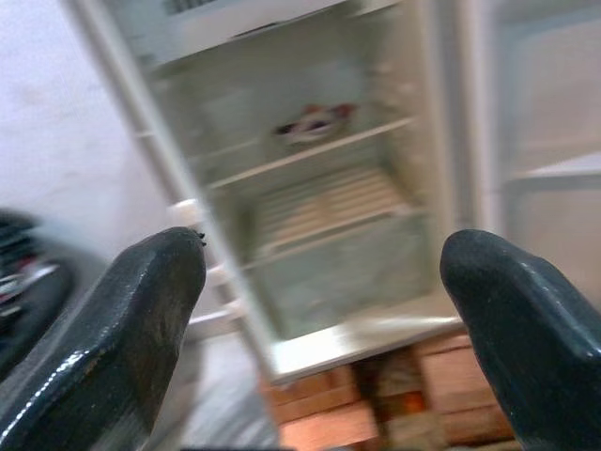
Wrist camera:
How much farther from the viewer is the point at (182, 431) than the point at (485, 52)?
612 mm

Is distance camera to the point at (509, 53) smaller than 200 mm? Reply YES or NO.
NO

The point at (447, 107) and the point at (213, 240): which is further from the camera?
the point at (213, 240)

